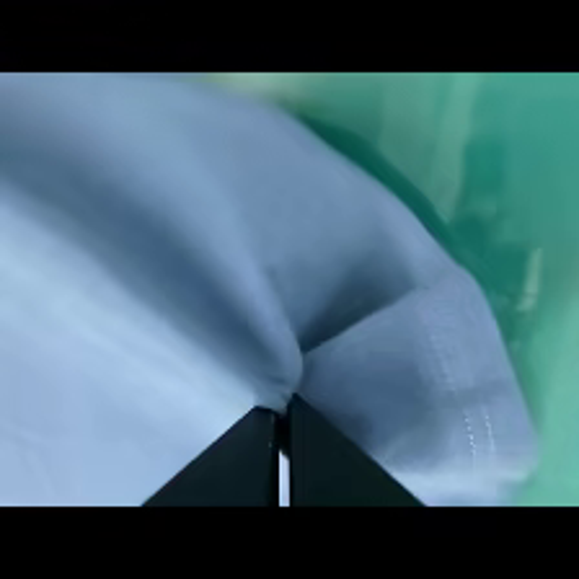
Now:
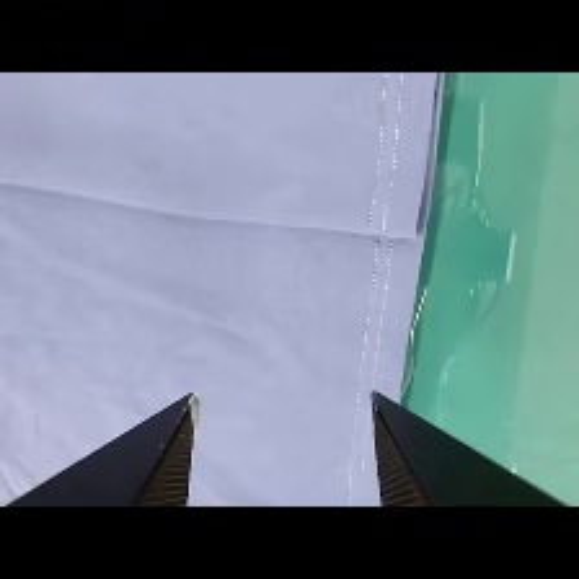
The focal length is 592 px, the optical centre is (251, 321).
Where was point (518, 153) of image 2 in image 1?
out of view
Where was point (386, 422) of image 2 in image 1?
on the gripper
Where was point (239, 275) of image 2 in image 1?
hidden
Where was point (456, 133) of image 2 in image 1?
out of view
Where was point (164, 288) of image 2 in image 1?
hidden
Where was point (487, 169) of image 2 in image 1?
out of view
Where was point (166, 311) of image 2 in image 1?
hidden
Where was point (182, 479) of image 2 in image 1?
on the gripper
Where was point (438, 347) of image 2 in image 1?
out of view
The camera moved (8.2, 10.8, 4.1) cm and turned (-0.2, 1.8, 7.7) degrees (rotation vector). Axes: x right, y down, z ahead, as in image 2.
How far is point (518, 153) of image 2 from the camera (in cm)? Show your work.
In image 1: out of view, so can't triangulate
Depth ≈ 26.7 cm
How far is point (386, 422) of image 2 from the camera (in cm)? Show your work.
In image 1: it moves with the camera, so can't triangulate
Depth ≈ 15.8 cm
